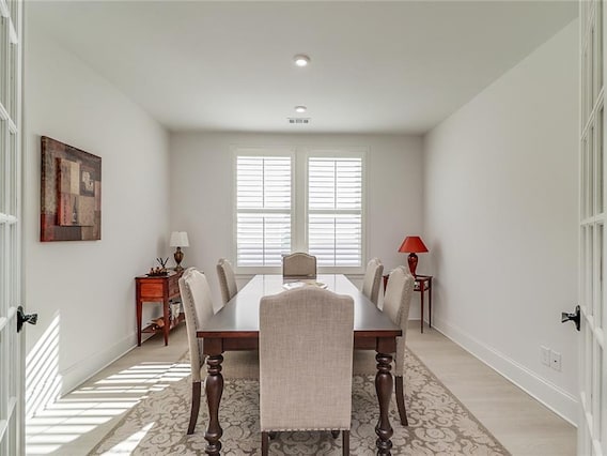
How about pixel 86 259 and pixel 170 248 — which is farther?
pixel 170 248

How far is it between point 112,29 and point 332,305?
239cm

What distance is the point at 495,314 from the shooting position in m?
3.30

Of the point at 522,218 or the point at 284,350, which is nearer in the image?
the point at 284,350

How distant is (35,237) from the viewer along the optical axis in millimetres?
2510

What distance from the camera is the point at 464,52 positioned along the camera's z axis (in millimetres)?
2762

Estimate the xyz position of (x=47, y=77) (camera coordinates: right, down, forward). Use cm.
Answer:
(-183, -107, 259)

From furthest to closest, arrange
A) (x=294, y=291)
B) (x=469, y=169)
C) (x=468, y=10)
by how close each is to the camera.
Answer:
(x=469, y=169) → (x=468, y=10) → (x=294, y=291)

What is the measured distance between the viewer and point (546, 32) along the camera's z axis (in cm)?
247

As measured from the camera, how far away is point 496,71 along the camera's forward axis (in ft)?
10.1

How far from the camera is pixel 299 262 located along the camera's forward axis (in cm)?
425

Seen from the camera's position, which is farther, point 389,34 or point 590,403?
point 389,34

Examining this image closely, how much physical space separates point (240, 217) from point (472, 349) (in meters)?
3.31

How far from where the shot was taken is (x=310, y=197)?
17.0ft

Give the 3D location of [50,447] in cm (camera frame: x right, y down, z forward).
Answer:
(-149, 129, 213)

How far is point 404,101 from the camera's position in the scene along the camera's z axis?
3.81 metres

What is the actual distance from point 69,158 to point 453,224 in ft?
12.7

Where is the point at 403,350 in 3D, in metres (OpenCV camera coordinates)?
(0.63, 0.77, 2.26)

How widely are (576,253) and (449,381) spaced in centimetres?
143

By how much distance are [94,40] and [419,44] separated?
7.77 feet

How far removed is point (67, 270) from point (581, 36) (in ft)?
11.2

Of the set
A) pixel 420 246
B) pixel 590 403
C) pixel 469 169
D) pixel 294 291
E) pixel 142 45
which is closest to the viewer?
pixel 590 403

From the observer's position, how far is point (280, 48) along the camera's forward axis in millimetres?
2705
